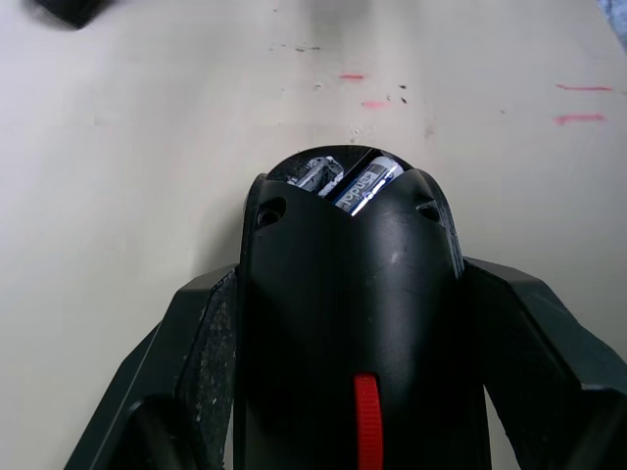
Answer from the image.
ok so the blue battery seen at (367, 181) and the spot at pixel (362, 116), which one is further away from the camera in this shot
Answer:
spot at pixel (362, 116)
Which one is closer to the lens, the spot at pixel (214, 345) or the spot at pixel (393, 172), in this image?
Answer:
spot at pixel (214, 345)
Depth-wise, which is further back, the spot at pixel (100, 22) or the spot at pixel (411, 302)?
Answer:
spot at pixel (100, 22)
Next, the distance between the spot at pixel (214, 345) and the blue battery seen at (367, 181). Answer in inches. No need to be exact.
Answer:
2
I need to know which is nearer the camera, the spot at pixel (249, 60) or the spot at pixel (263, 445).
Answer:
spot at pixel (263, 445)
